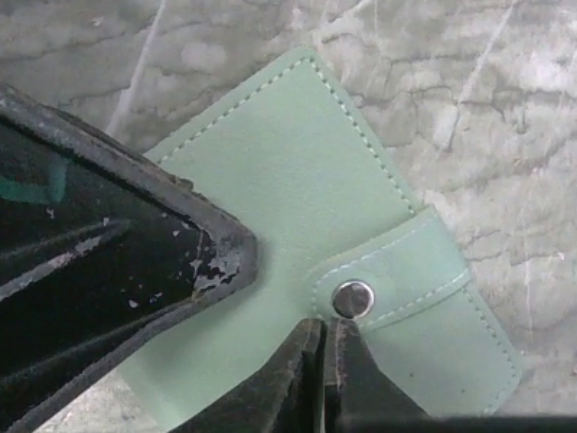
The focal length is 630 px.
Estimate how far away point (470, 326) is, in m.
0.170
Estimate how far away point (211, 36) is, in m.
0.144
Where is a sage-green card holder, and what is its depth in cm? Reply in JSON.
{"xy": [282, 158], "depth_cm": 15.0}
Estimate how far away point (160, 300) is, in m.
0.121
